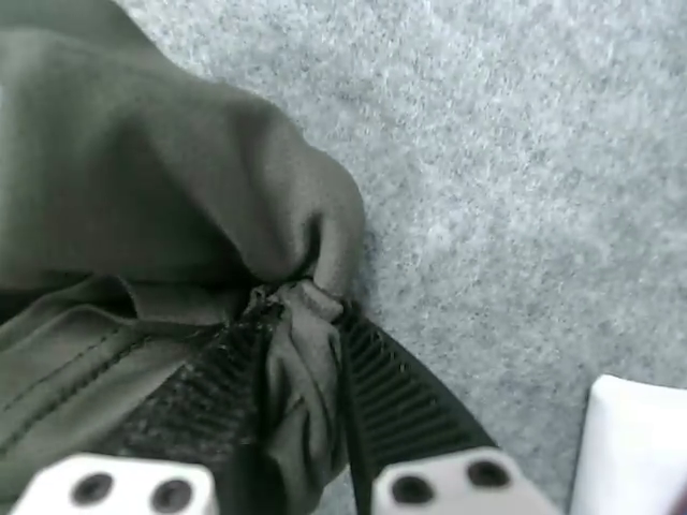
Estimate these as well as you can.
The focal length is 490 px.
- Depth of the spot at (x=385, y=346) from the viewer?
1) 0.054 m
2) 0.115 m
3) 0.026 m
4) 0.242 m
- 2)
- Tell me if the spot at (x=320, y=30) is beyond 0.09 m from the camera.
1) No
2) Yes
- 2)
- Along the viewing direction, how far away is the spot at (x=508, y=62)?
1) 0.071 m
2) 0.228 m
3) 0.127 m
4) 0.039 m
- 3)
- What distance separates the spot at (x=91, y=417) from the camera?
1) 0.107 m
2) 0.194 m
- 1)
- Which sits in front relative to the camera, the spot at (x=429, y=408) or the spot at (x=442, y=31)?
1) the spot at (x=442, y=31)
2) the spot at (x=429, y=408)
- 2)
